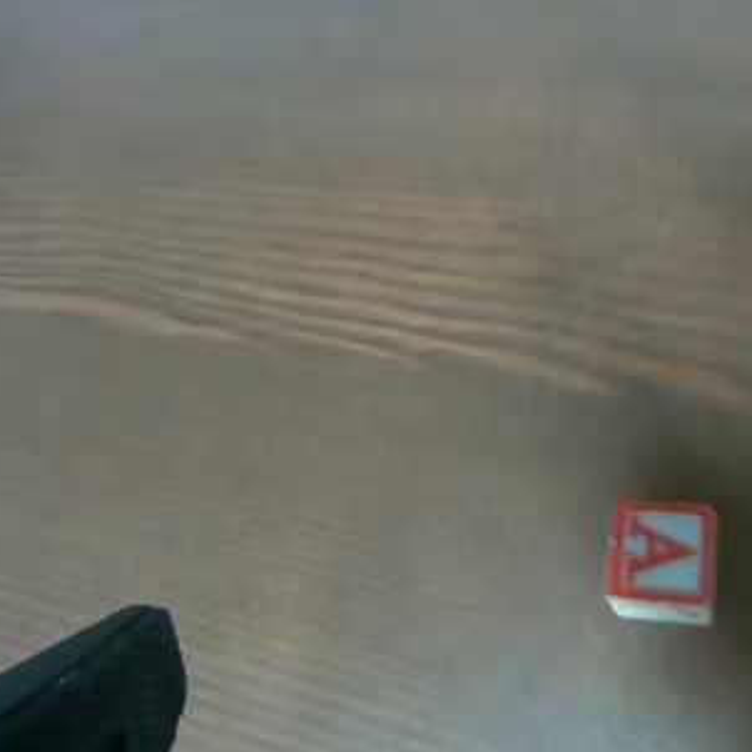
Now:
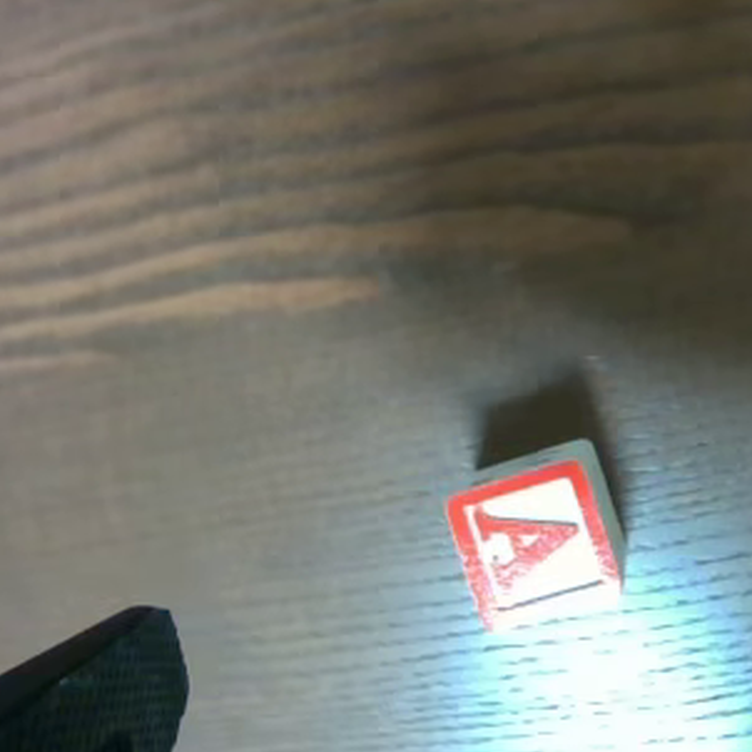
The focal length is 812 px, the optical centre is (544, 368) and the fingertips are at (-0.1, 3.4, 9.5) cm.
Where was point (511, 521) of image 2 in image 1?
[653, 531]
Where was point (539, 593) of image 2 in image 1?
[651, 587]
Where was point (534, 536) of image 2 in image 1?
[664, 546]
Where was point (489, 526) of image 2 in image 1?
[637, 528]
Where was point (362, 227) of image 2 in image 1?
[622, 353]
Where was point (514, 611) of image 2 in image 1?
[629, 593]
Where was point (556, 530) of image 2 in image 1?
[680, 548]
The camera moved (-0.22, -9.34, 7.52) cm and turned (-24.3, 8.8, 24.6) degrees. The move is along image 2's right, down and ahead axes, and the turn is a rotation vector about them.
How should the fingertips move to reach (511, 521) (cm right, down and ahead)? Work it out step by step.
In image 1: (653, 531)
Lens distortion: small
Corrected for the turn = (653, 531) rotated by (24.3, -8.8, -24.6) degrees = (514, 157)
Shift in y = 157 - 521 = -364 px
Pixels from centre = 157 - 368 = -211 px
Depth = (focal length × move down - pixels from centre × move ahead) / shift = (812 × (-9.34) - (-211) × 7.52) / (-364) = (-7584.08 - (-1586.72)) / (-364) = -5997.36 / (-364) = 16.5 cm
Right of the camera = (x - centre x) × depth / focal length = (511 - 544) × 16.5 / 812 = -0.7 cm
Down from the camera = (y - centre y) × depth / focal length = (521 - 368) × 16.5 / 812 = 3.1 cm
From the fingertips = (right, down, depth) - fingertips = (-0.7, 3.1, 16.5) - (-0.1, 3.4, 9.5) = (-0.6, -0.3, 7.0) cm
Between the fingers? no
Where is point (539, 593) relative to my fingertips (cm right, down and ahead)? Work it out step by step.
In image 1: (651, 587)
Lens distortion: small
Corrected for the turn = (651, 587) rotated by (24.3, -8.8, -24.6) degrees = (533, 209)
Shift in y = 209 - 593 = -384 px
Pixels from centre = 209 - 368 = -159 px
Depth = (focal length × move down - pixels from centre × move ahead) / shift = (812 × (-9.34) - (-159) × 7.52) / (-384) = (-7584.08 - (-1195.68)) / (-384) = -6388.4 / (-384) = 16.6 cm
Right of the camera = (x - centre x) × depth / focal length = (539 - 544) × 16.6 / 812 = -0.1 cm
Down from the camera = (y - centre y) × depth / focal length = (593 - 368) × 16.6 / 812 = 4.6 cm
From the fingertips = (right, down, depth) - fingertips = (-0.1, 4.6, 16.6) - (-0.1, 3.4, 9.5) = (0.0, 1.2, 7.1) cm
Between the fingers? no
